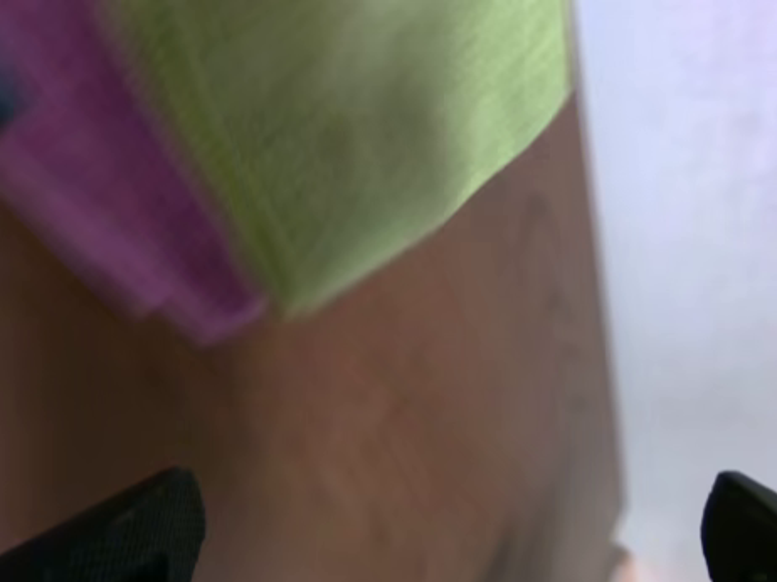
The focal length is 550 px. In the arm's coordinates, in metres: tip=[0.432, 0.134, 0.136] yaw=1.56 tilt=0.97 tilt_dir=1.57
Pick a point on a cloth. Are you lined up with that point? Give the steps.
Cloth: at (348, 106)
Where the gripper would land if lowered straight down: (55, 289)
Gap right in the picture ≈ 0.062 m
Gap up in the picture ≈ 0.055 m
Picture right, in the arm's axes = (cos(yaw), sin(yaw)) = (cos(1.56), sin(1.56)) = (0.011, 1.000)
Picture up, in the arm's axes = (-sin(yaw), cos(yaw)) = (-1.000, 0.011)
Move = gap right * picture right + gap up * picture up = 0.062 * (0.011, 1.000) + 0.055 * (-1.000, 0.011) = (-0.054, 0.063) m
Goal = tip + move = (0.432, 0.134) + (-0.054, 0.063) = (0.378, 0.197) m
Distance to move = sqrt((-0.054)^2 + 0.063^2) = 0.083 m
Lined up (within 0.02 m)? 0.083 >= 0.02, so no
